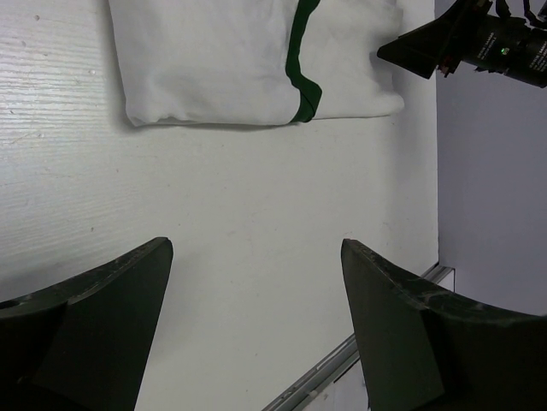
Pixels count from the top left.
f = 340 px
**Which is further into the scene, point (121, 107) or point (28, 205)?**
point (121, 107)

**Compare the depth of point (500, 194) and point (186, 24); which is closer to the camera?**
point (186, 24)

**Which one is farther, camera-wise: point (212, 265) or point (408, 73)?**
point (408, 73)

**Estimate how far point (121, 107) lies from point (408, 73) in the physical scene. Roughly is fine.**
50 cm

